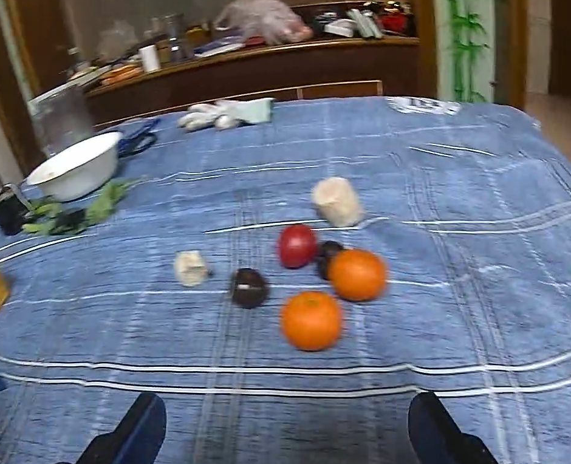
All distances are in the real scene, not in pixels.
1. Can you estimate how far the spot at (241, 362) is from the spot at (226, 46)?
94.0 cm or so.
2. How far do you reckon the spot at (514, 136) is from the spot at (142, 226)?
About 45.5 cm.
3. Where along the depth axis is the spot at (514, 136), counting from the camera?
The depth is 41.1 cm.
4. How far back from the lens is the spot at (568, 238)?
It's roughly 23.8 cm from the lens.
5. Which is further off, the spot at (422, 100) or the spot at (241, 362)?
Looks like the spot at (422, 100).
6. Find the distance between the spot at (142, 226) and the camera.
I'd say 34.8 cm.
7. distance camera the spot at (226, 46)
Estimated at 92.5 cm.
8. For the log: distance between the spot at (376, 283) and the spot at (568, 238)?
Looks like 17.7 cm.
